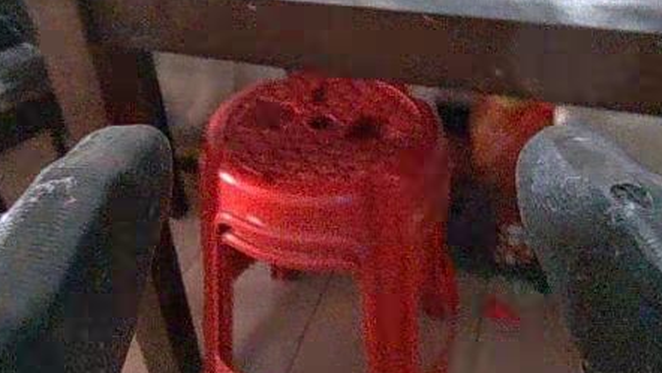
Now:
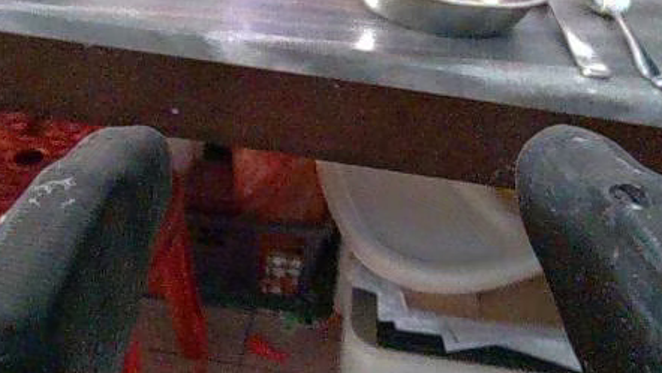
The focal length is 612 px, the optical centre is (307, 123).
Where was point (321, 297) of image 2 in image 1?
hidden
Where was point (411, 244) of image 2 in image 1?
out of view
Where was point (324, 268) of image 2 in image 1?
hidden
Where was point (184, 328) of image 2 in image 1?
[433, 285]
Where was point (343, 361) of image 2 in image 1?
hidden
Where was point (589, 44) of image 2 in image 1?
out of view
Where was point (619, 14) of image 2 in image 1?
out of view
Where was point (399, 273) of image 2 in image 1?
hidden
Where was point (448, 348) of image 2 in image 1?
out of view
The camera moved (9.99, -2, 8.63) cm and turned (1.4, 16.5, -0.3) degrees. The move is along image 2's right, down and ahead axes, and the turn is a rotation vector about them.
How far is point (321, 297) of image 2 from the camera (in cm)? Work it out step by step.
Same point in image 1: hidden, so can't triangulate
Depth by eye: about 108.4 cm
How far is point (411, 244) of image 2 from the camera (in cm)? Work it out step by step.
Same point in image 1: out of view, so can't triangulate
Depth by eye: about 86.1 cm
